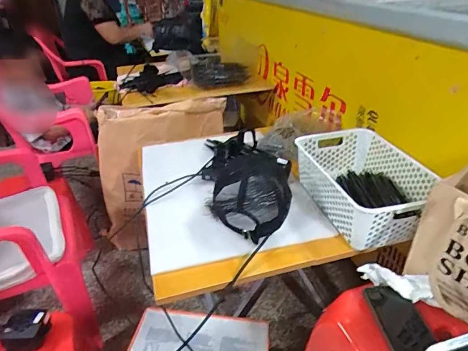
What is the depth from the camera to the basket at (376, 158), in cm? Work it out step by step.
Edges: (299, 180), (440, 180)
Physical span parallel to the image plane ≈ 31.0 cm
Apparent span = 440 − 299 = 141 px
Focal length ≈ 350 px
Distance = focal length × physical span ÷ apparent span = 350 × 31.0 ÷ 141 = 77.0 cm
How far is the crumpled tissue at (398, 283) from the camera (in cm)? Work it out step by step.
Edges: (357, 271), (431, 288)
Physical span parallel to the image plane ≈ 13.7 cm
Apparent span = √((431 − 357)² + (288 − 271)²) = 76 px
Distance = focal length × physical span ÷ apparent span = 350 × 13.7 ÷ 76 = 63.1 cm
